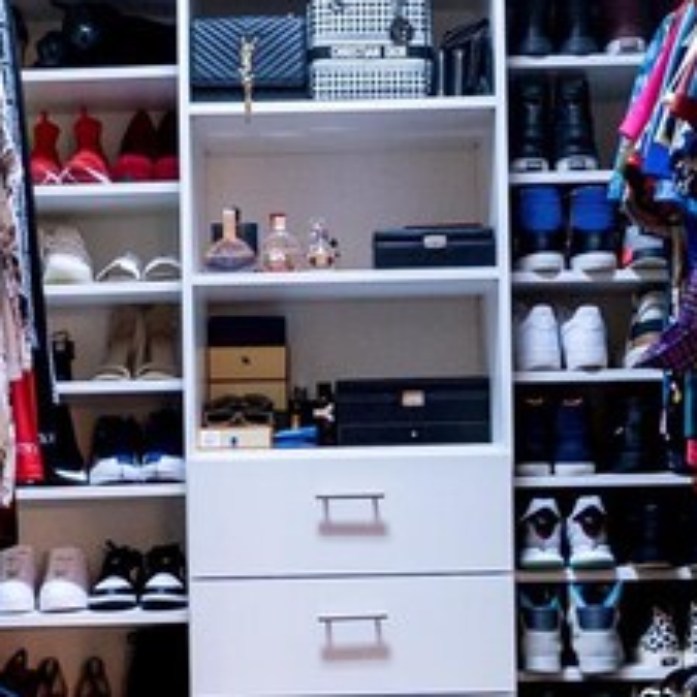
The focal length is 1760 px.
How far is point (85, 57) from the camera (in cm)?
341.2
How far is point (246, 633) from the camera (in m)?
3.187
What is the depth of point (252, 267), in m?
3.394
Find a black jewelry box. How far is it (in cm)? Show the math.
Position in the image: (413, 413)
Edges: (336, 413), (490, 410)
Size in pixels = sqrt((490 - 336)^2 + (413 - 410)^2) = 154 px
Actual size ≈ 28.6 cm
Depth = focal length * actual size / size in pixels = 1760 * 28.6 / 154 = 326.9 cm
